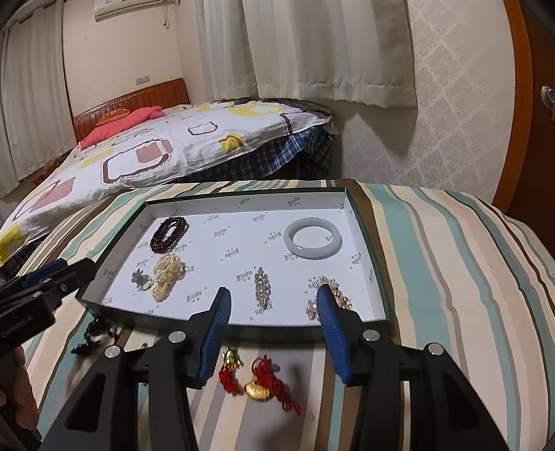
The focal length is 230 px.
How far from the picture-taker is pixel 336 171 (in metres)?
1.033

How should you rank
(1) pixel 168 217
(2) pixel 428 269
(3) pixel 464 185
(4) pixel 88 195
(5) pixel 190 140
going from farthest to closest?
(5) pixel 190 140
(3) pixel 464 185
(4) pixel 88 195
(1) pixel 168 217
(2) pixel 428 269

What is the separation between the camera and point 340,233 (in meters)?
0.284

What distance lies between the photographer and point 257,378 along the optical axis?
14.5 centimetres

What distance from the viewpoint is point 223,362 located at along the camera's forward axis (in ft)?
0.534

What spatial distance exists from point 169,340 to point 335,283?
0.185 meters

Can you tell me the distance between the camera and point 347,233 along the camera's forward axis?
11.20 inches

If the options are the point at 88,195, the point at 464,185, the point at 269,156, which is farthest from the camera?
the point at 269,156

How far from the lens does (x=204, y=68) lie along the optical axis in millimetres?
1370

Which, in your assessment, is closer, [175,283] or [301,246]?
[175,283]

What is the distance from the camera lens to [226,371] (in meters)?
0.150

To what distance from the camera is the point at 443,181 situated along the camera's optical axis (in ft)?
2.012

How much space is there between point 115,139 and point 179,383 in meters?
1.613

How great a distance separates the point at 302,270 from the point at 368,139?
0.764m

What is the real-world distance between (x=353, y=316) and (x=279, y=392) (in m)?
0.099

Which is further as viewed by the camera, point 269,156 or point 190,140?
point 269,156

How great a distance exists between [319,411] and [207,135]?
0.819m

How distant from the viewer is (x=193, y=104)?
7.307ft

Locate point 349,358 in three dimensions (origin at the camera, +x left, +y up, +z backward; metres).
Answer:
(-0.025, -0.046, -0.066)

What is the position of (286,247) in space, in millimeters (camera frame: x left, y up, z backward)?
(-11, -27, -272)

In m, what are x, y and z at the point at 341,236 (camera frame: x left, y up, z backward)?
(-0.080, -0.013, -0.280)

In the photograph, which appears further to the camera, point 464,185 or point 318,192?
point 464,185

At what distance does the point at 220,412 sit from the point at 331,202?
0.954ft
